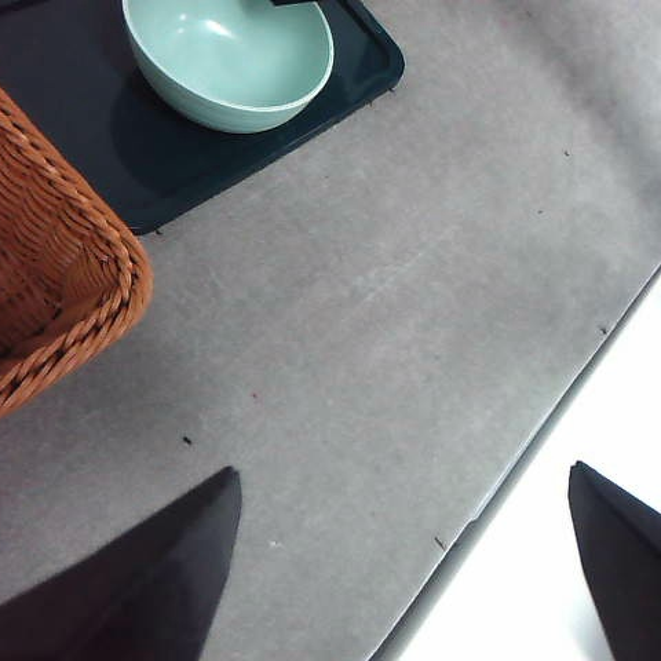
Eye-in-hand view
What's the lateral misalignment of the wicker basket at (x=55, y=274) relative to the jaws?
left 17.7 centimeters
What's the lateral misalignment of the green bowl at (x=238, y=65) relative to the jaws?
left 11.4 centimeters
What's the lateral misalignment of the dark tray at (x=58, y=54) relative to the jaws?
left 20.7 centimeters
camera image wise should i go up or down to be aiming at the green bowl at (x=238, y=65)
up
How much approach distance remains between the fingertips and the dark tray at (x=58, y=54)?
about 30.0 centimeters
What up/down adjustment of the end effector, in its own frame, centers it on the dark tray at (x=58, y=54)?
up 9.5 centimeters
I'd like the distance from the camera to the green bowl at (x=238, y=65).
about 42.4 centimeters
